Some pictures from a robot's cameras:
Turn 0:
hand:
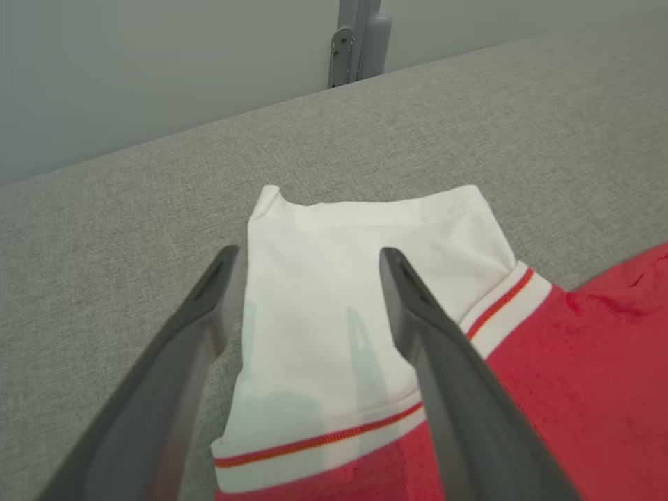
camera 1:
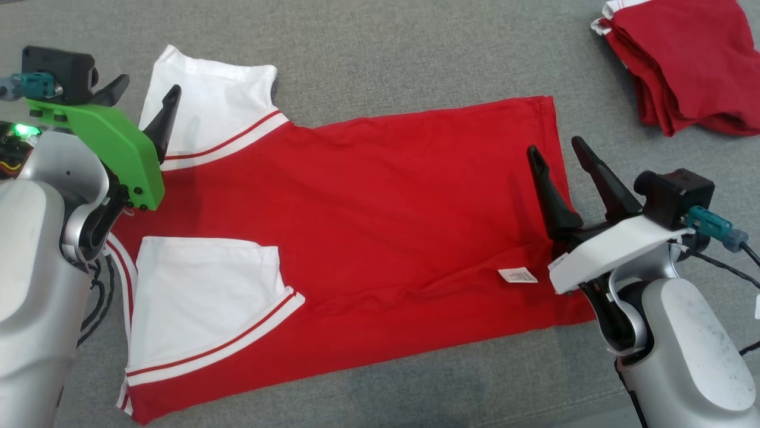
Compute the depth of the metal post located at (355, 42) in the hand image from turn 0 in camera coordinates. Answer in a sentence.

The estimated depth of the metal post located at (355, 42) in the hand image from turn 0 from the camera is 525 mm.

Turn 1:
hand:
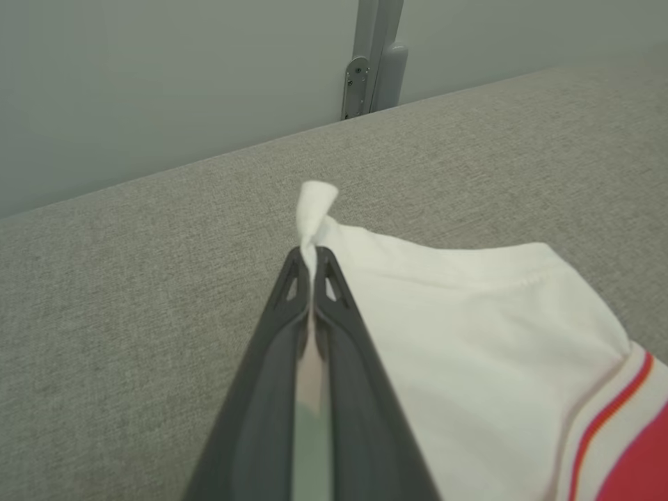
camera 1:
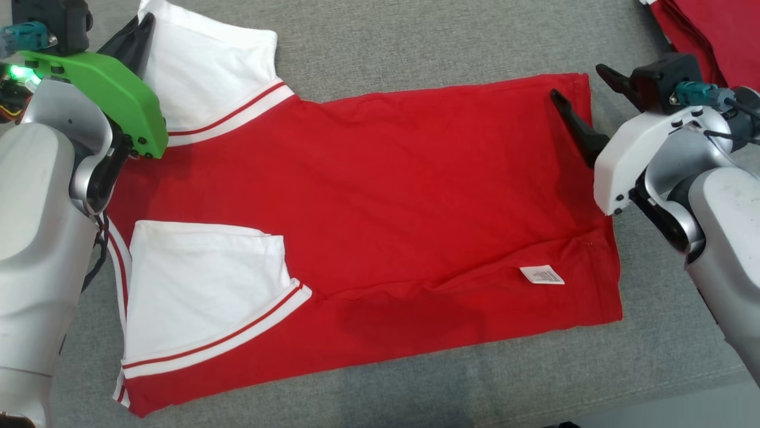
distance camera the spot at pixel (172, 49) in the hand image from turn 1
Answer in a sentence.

The range from the camera to the spot at pixel (172, 49) in the hand image from turn 1 is 356 mm.

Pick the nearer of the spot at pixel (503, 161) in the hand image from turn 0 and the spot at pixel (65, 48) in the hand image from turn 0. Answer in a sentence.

Of the two, the spot at pixel (503, 161) in the hand image from turn 0 and the spot at pixel (65, 48) in the hand image from turn 0, the one nearest the camera is the spot at pixel (503, 161) in the hand image from turn 0.

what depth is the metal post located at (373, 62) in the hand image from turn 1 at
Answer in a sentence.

In camera coordinates, the metal post located at (373, 62) in the hand image from turn 1 has a depth of 498 mm.

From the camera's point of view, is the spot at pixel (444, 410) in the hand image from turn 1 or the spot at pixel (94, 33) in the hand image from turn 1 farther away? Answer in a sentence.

When the spot at pixel (94, 33) in the hand image from turn 1 and the spot at pixel (444, 410) in the hand image from turn 1 are compared by camera distance, the farther is the spot at pixel (94, 33) in the hand image from turn 1.

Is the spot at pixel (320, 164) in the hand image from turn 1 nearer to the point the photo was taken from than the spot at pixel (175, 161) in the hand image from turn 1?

Yep.

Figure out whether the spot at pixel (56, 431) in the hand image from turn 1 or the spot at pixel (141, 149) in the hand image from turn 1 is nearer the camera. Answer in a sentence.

The spot at pixel (141, 149) in the hand image from turn 1 and the spot at pixel (56, 431) in the hand image from turn 1 differ in depth, and the closer of them is the spot at pixel (56, 431) in the hand image from turn 1.

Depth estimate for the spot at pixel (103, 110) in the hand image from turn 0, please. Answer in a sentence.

The distance from the camera to the spot at pixel (103, 110) in the hand image from turn 0 comes out to 423 mm.

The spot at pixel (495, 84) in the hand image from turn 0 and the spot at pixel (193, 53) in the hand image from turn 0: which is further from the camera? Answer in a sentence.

Looking at the spot at pixel (495, 84) in the hand image from turn 0 and the spot at pixel (193, 53) in the hand image from turn 0, the one further back is the spot at pixel (193, 53) in the hand image from turn 0.

